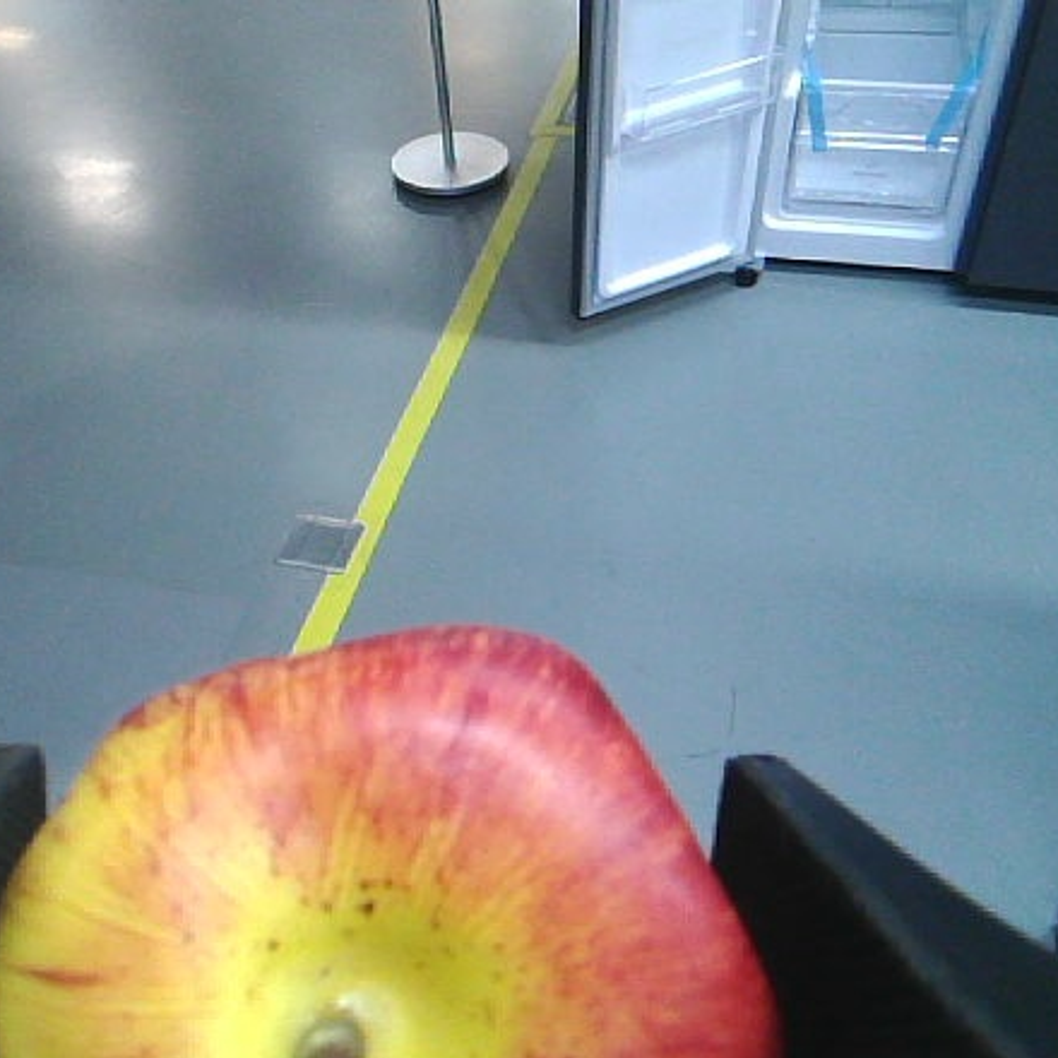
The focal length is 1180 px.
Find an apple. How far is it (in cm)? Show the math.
Position in the image: (361, 895)
Endpoints: (8, 889), (722, 889)
Size in pixels = 722 - 8 = 714 px
True size ≈ 6.1 cm
Distance from the camera = focal length · true size / size in pixels = 1180 · 6.1 / 714 = 10.1 cm
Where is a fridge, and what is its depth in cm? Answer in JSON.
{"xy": [746, 131], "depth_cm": 205.9}
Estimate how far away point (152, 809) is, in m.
0.101
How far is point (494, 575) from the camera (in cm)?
179.1
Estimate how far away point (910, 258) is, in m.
2.240
